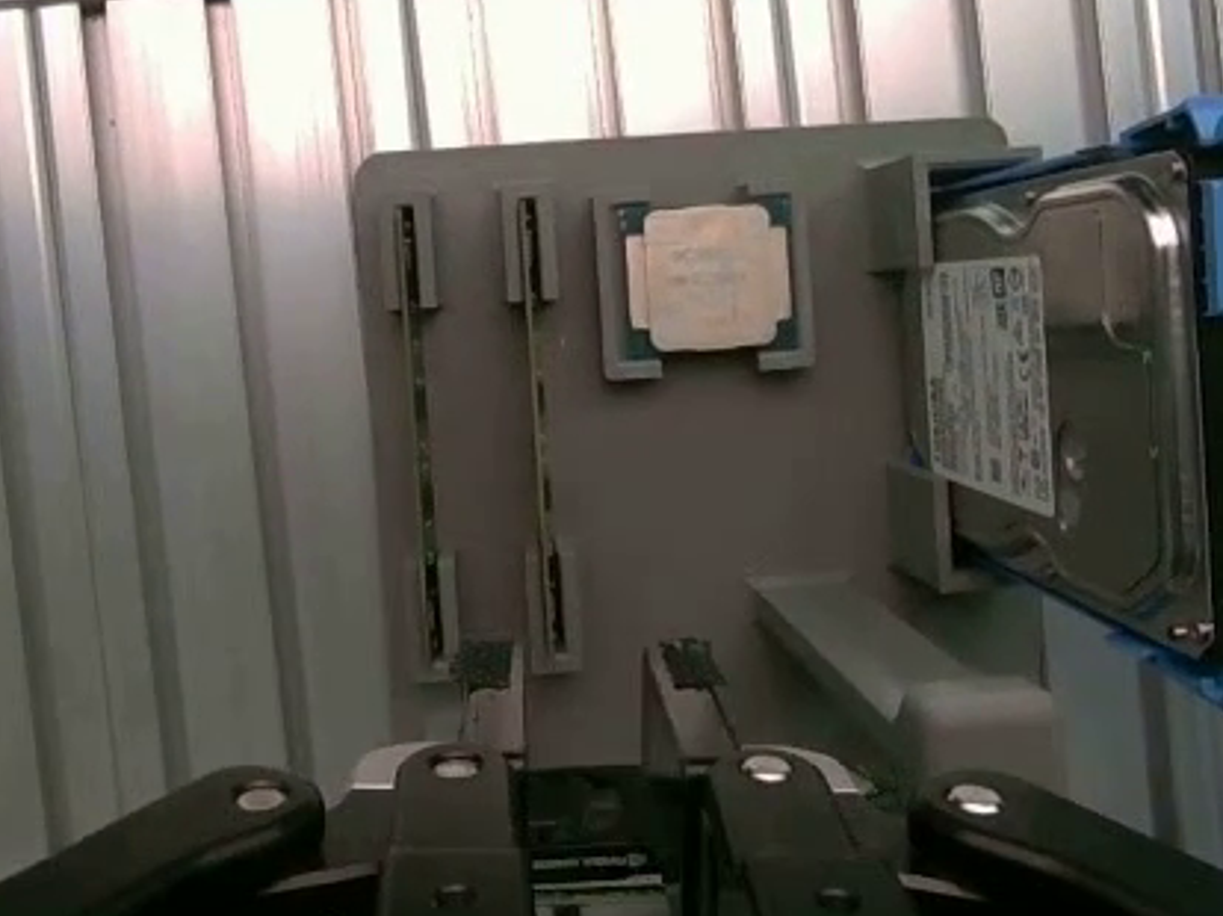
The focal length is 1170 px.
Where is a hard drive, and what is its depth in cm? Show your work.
Pixel: (1109, 432)
Edges: (1097, 158), (1122, 627)
Span in pixels = sqrt((1122 - 1097)^2 + (627 - 158)^2) = 470 px
Actual span ≈ 10.1 cm
Distance = focal length * actual span / span in pixels = 1170 * 10.1 / 470 = 25.1 cm
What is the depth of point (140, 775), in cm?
36.5
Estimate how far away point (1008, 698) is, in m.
0.231
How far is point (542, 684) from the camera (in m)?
0.359
